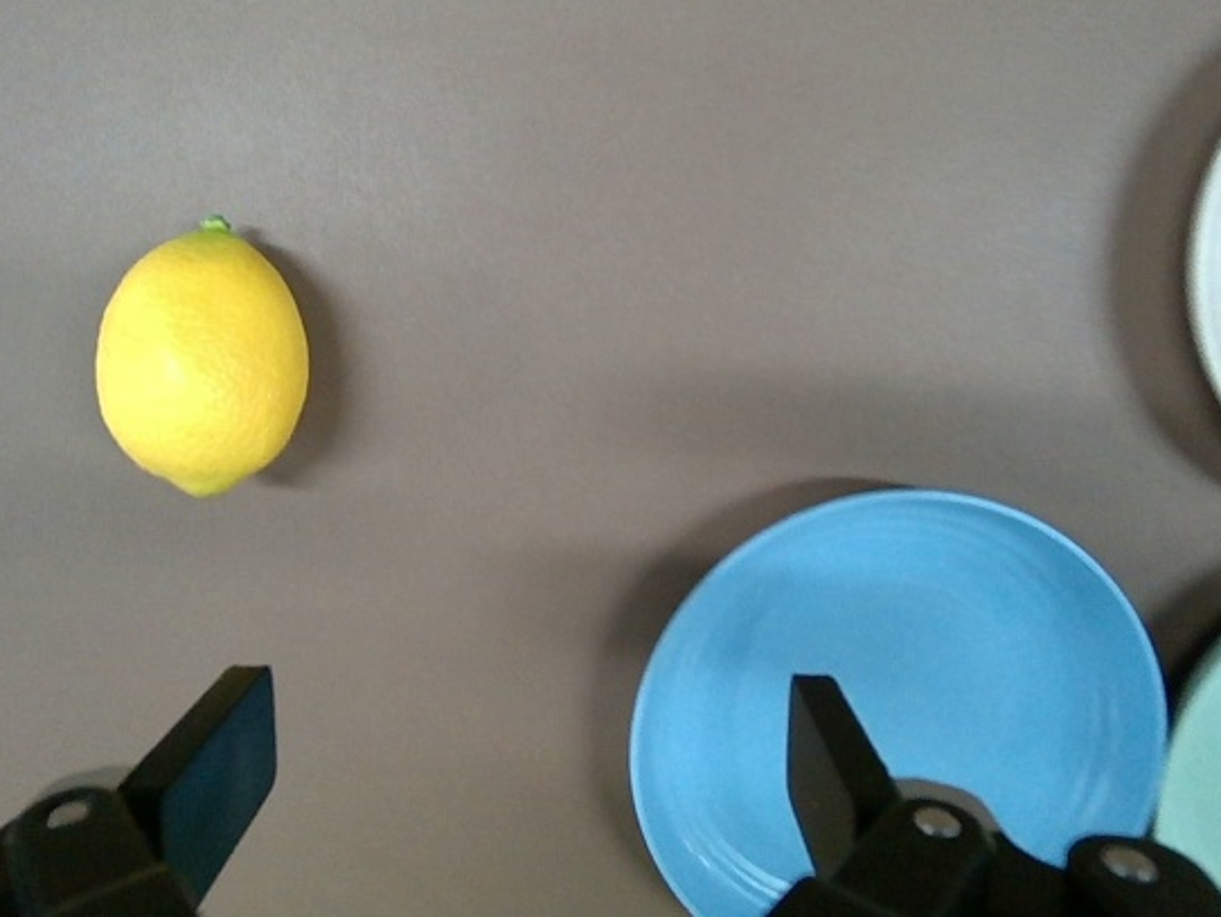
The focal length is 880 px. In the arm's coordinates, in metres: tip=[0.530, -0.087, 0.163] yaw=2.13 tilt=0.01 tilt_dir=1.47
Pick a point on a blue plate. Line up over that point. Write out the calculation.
Blue plate: at (990, 656)
Spot straight below the gripper: (557, 507)
Error right in the image ≈ 0.164 m
Error up in the image ≈ -0.060 m
Image right, in the arm's axes = (cos(yaw), sin(yaw)) = (cos(2.13), sin(2.13)) = (-0.531, 0.848)
Image up, in the arm's axes = (-sin(yaw), cos(yaw)) = (-0.848, -0.531)
Move = error right * image right + error up * image up = 0.164 * (-0.531, 0.848) + (-0.060) * (-0.848, -0.531) = (-0.036, 0.171) m
Goal = tip + move = (0.530, -0.087) + (-0.036, 0.171) = (0.494, 0.084) m
Distance to move = sqrt((-0.036)^2 + 0.171^2) = 0.175 m
Lined up before moving (within 0.02 m)? 0.175 >= 0.02, so no
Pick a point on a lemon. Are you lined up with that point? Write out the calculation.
Lemon: at (203, 359)
Spot straight below the gripper: (557, 507)
Error right in the image ≈ -0.097 m
Error up in the image ≈ 0.064 m
Image right, in the arm's axes = (cos(yaw), sin(yaw)) = (cos(2.13), sin(2.13)) = (-0.531, 0.848)
Image up, in the arm's axes = (-sin(yaw), cos(yaw)) = (-0.848, -0.531)
Move = error right * image right + error up * image up = -0.097 * (-0.531, 0.848) + 0.064 * (-0.848, -0.531) = (-0.003, -0.116) m
Goal = tip + move = (0.530, -0.087) + (-0.003, -0.116) = (0.527, -0.203) m
Distance to move = sqrt((-0.003)^2 + (-0.116)^2) = 0.116 m
Lined up (within 0.02 m)? 0.116 >= 0.02, so no
